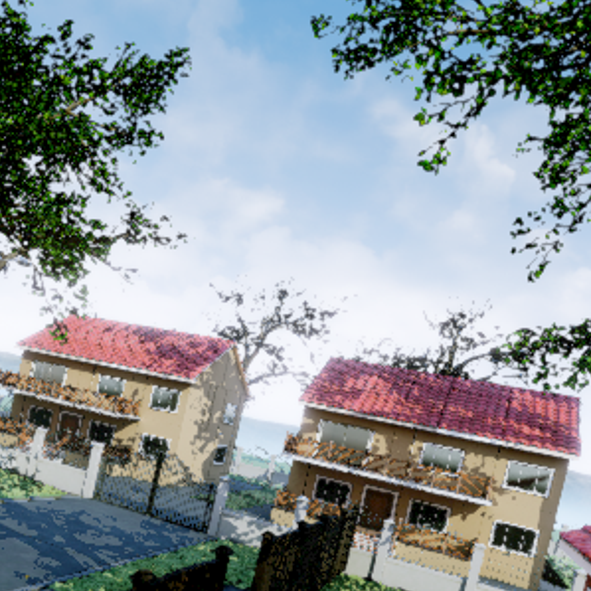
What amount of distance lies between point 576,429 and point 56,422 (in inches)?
1181

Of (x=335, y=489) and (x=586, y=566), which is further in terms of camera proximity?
(x=335, y=489)

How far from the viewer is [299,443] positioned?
32077mm

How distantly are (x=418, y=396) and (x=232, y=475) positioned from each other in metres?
22.9

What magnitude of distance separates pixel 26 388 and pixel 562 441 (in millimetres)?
29743

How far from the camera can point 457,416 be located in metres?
34.0

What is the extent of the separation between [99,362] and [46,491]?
13.8 m

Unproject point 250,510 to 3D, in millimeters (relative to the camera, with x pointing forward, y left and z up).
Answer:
(34560, 2515, -12292)

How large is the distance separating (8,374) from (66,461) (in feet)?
22.4

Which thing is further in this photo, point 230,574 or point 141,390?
point 141,390

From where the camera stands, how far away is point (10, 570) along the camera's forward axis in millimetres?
13999

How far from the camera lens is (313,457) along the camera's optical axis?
34550 millimetres

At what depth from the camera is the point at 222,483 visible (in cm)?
2508

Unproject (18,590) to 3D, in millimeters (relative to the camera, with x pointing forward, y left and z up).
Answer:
(12856, 6366, -6770)

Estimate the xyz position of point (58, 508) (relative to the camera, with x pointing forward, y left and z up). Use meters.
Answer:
(22.52, 9.20, -8.25)

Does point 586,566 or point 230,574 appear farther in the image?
point 230,574

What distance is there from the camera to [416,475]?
33.1 m

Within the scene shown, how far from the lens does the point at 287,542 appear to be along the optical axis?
14307mm

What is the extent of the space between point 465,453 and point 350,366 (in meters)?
9.17

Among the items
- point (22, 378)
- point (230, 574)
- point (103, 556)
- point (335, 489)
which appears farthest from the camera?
point (22, 378)

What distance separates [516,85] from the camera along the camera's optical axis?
20.9 metres

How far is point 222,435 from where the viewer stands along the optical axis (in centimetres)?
4354

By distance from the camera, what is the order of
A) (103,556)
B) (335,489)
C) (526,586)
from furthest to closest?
(335,489) → (526,586) → (103,556)
